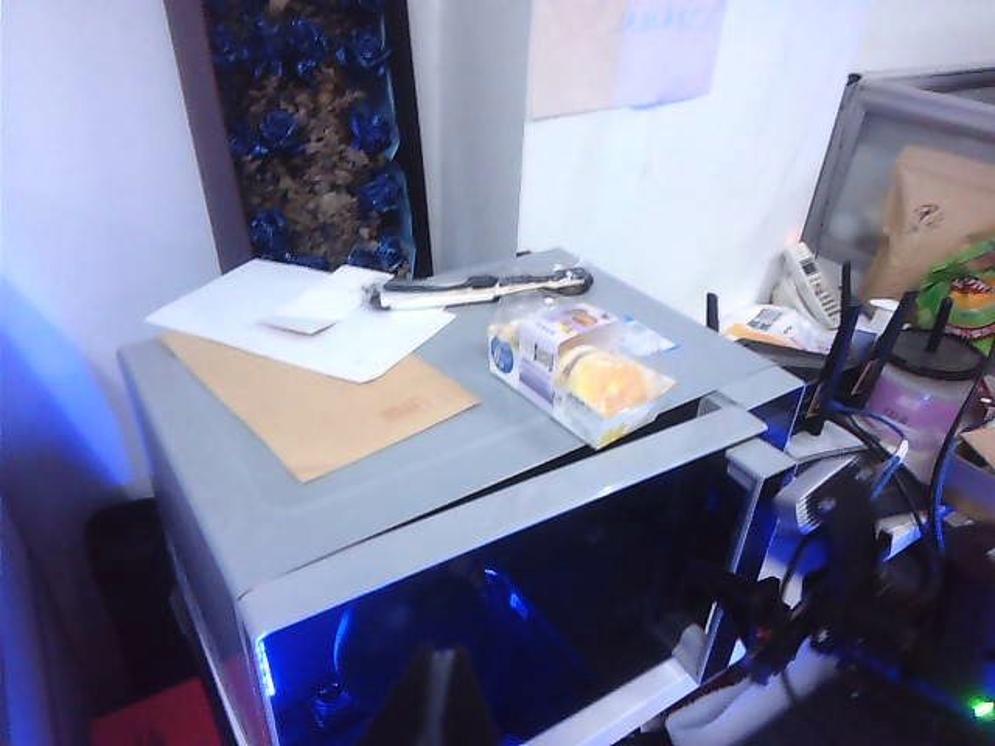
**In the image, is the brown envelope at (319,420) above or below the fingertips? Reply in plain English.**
The brown envelope at (319,420) appears above the fingertips in the image.

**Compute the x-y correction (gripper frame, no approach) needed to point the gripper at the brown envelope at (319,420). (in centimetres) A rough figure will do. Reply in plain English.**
Move the gripper 12 cm left and 18 cm down.

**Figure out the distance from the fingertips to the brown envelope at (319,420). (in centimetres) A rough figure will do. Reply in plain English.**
That's about 41 cm.

